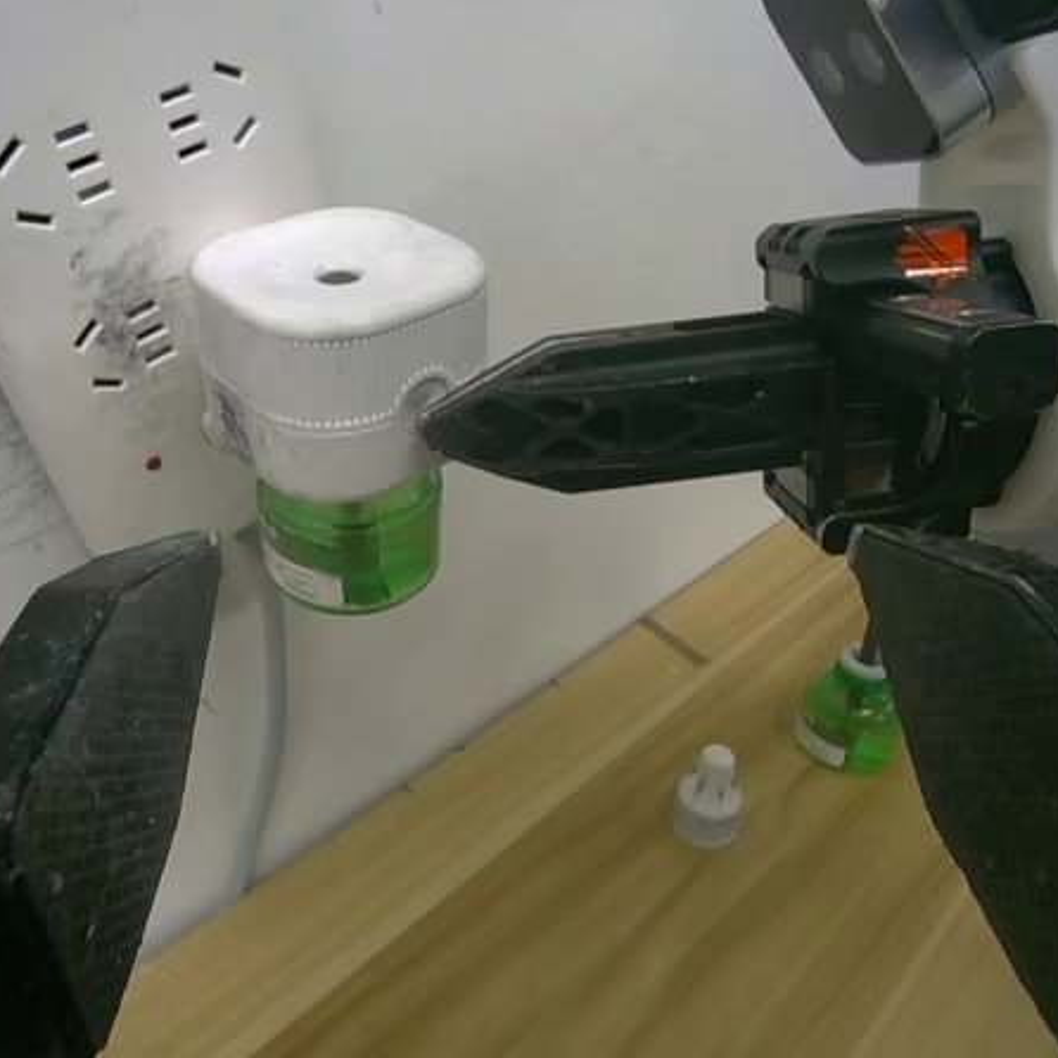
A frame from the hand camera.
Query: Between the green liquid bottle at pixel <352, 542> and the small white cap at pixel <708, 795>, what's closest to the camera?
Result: the green liquid bottle
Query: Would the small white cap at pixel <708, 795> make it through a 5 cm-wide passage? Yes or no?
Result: yes
